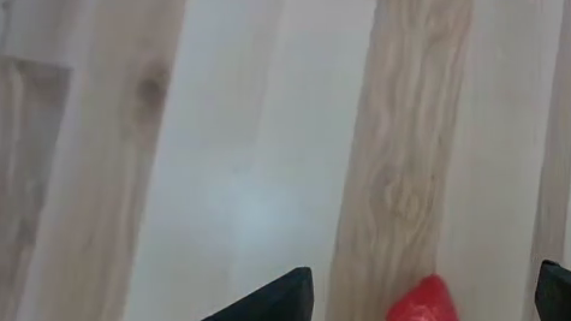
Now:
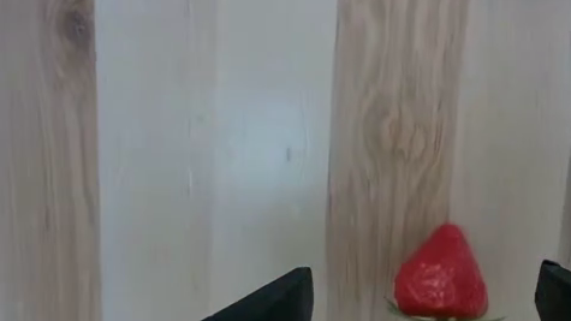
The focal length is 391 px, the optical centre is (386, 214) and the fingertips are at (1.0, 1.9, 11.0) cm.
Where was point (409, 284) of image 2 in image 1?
[398, 320]
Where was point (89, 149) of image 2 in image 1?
[141, 186]
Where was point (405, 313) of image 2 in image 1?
out of view
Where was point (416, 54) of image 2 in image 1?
[417, 139]
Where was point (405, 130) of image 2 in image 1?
[404, 195]
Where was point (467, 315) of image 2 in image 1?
out of view
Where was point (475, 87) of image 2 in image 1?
[461, 167]
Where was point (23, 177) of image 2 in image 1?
[79, 202]
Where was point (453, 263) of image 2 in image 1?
[437, 305]
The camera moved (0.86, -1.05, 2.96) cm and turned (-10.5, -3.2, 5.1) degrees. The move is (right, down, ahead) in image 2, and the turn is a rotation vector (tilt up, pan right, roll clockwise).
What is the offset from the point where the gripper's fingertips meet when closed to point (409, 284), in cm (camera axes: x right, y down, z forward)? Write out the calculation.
Match in image 1: (398, 320)
Lens distortion: small
With the camera's turn undone = (398, 320) rotated by (10.5, 3.2, -5.1) degrees = (425, 244)
Disparity in y = 244 − 284 = -40 px
Pixels from centre = 244 − 214 = 30 px
Depth = (focal length × move down − pixels from centre × move ahead) ÷ disparity = (391 × (-1.05) − 30 × 2.96) ÷ (-40) = (-410.55 − 88.8) ÷ (-40) = -499.35 ÷ (-40) = 12.5 cm
Right of the camera = (x − centre x) × depth ÷ focal length = (409 − 386) × 12.5 ÷ 391 = 0.7 cm
Down from the camera = (y − centre y) × depth ÷ focal length = (284 − 214) × 12.5 ÷ 391 = 2.2 cm
From the fingertips = (right, down, depth) − fingertips = (0.7, 2.2, 12.5) − (1.0, 1.9, 11.0) = (-0.3, 0.3, 1.5) cm
Between the fingers? maybe
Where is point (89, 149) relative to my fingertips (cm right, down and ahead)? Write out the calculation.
Match in image 1: (141, 186)
Lens distortion: small
With the camera's turn undone = (141, 186) rotated by (10.5, 3.2, -5.1) degrees = (160, 136)
Disparity in x = 160 − 89 = 71 px
Pixels from centre = 160 − 386 = -226 px
Depth = (focal length × move right − pixels from centre × move ahead) ÷ disparity = (391 × 0.86 − (-226) × 2.96) ÷ 71 = (336.26 − (-668.96)) ÷ 71 = 1005.22 ÷ 71 = 14.2 cm
Right of the camera ≈ -11.0 cm
Down from the camera ≈ -2.4 cm
From the fingertips = (right, down, depth) − fingertips = (-11.0, -2.4, 14.2) − (1.0, 1.9, 11.0) = (-12.0, -4.3, 3.2) cm
Between the fingers? no
